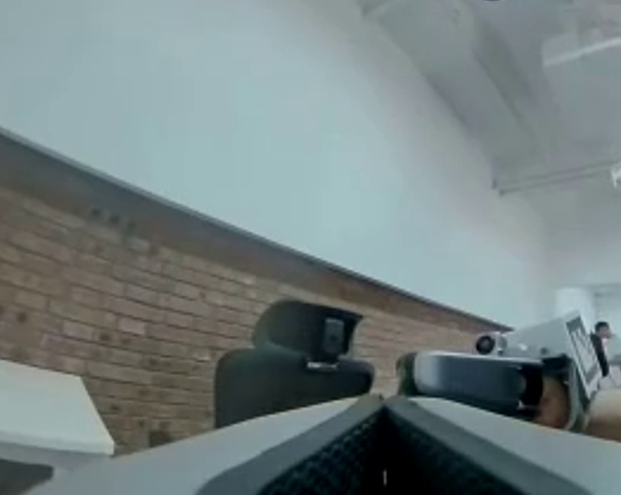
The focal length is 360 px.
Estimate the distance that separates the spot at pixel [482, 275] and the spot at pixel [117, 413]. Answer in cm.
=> 277.8
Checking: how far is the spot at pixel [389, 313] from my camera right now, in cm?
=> 219.8
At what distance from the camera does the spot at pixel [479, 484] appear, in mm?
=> 66
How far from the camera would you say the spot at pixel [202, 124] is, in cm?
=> 134.8
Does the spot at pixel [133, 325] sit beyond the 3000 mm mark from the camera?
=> no
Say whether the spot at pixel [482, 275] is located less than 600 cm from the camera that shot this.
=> yes
